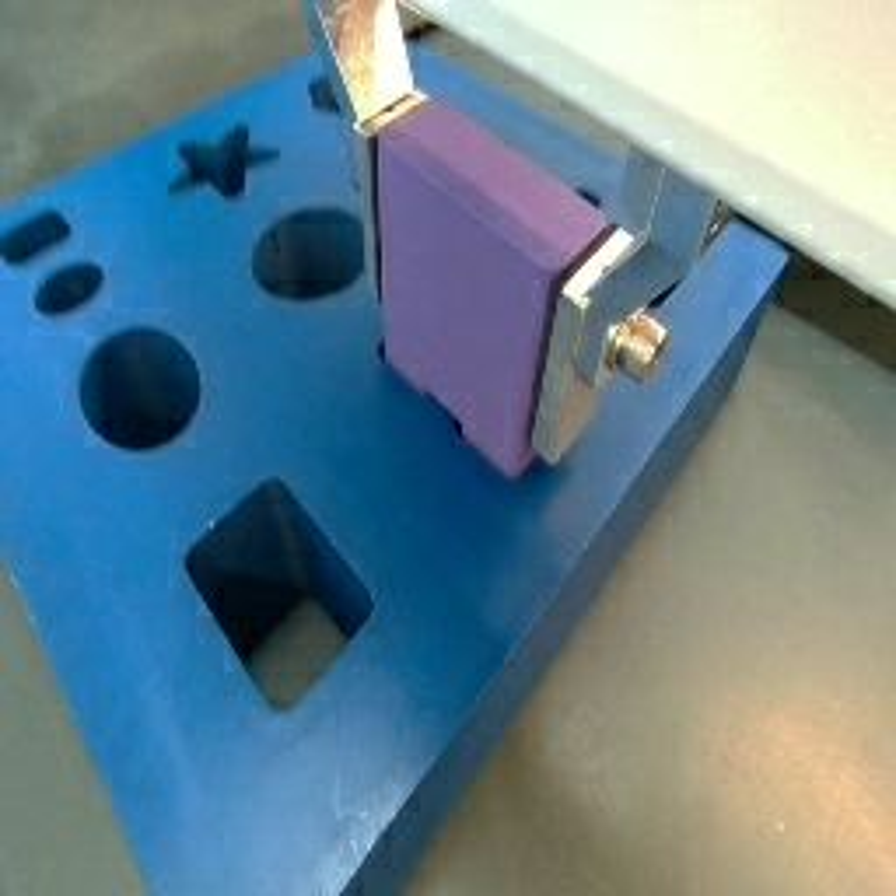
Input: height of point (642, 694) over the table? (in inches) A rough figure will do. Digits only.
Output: 0
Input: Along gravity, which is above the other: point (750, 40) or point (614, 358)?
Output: point (750, 40)
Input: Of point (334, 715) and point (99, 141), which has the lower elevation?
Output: point (99, 141)
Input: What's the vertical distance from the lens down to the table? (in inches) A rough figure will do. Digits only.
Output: 6
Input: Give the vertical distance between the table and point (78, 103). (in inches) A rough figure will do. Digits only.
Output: 1
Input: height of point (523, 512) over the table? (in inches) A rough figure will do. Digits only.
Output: 2
